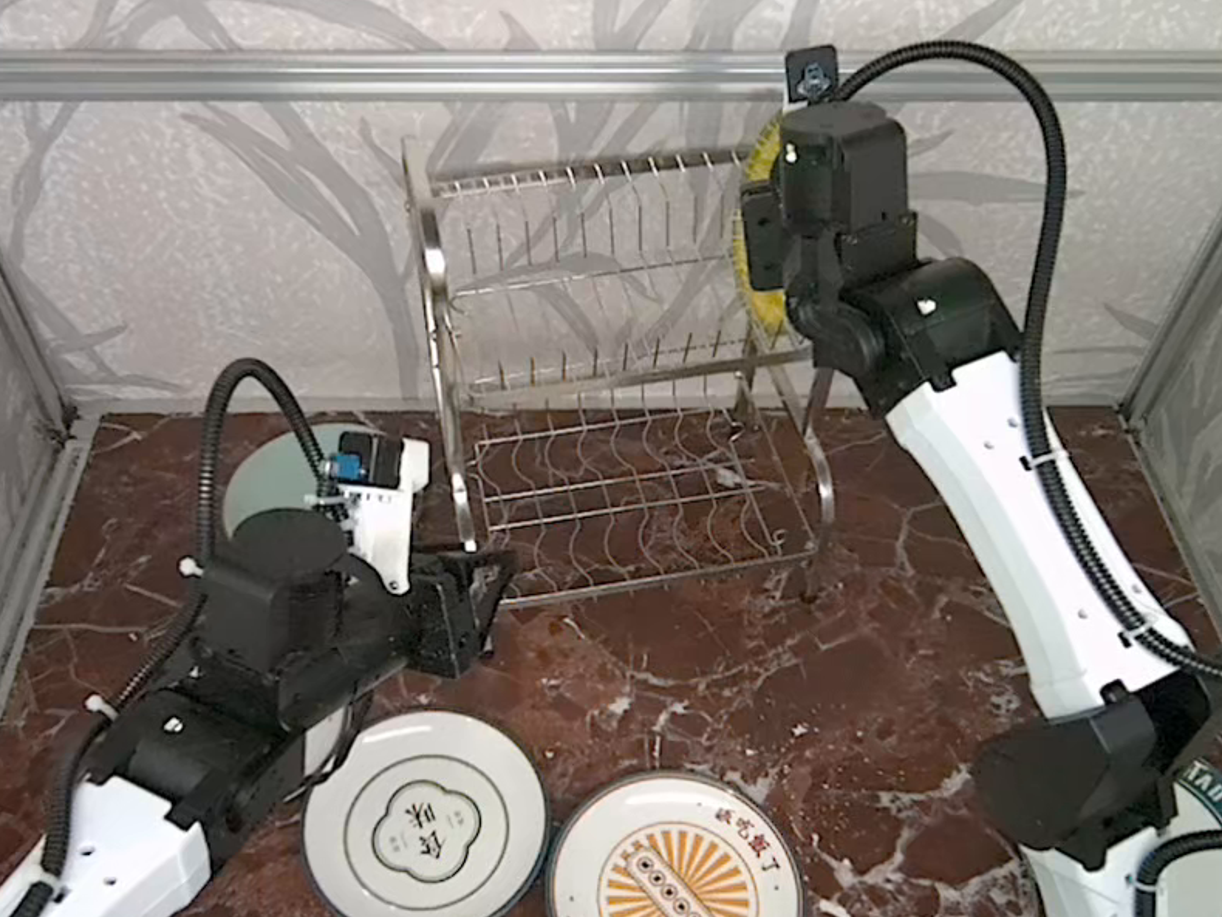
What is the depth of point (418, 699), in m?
1.013
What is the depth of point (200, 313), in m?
1.192
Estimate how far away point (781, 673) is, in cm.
103.0
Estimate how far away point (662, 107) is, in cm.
101.7
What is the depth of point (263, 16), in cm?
94.8
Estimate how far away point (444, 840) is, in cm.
92.2
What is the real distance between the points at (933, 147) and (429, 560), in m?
0.675
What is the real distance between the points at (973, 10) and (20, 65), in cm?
80.4
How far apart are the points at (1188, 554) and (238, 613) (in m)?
1.019
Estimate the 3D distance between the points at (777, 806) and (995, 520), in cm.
44.3
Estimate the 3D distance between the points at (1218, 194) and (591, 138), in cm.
60.3
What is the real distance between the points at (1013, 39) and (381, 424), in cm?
70.6
